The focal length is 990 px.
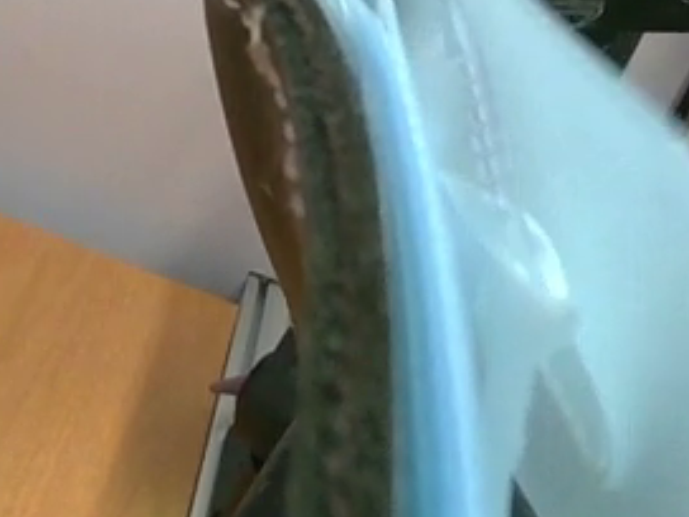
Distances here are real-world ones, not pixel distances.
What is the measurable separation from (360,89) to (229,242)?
2.577 ft

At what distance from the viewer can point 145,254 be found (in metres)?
0.855

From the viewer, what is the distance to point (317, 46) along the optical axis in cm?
7.8

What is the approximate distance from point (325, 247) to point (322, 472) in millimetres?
16

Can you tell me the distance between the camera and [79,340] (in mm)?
714

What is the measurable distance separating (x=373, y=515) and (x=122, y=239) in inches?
31.77

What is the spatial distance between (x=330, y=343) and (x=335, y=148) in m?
0.015

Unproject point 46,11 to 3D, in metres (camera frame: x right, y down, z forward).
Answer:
(-0.232, -0.193, 0.763)

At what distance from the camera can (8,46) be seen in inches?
30.51

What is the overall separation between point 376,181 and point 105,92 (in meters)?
0.755

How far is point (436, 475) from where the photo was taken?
0.066m

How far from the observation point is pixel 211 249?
2.815ft

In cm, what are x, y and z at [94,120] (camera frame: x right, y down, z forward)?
(-20.1, -11.2, 80.2)

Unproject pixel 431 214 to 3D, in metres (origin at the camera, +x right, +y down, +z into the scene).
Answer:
(0.007, -0.003, 0.074)

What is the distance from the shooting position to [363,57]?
0.261ft

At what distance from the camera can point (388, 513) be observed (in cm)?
6.3

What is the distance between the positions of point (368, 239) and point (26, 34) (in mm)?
764

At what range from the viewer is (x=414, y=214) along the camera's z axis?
0.073m
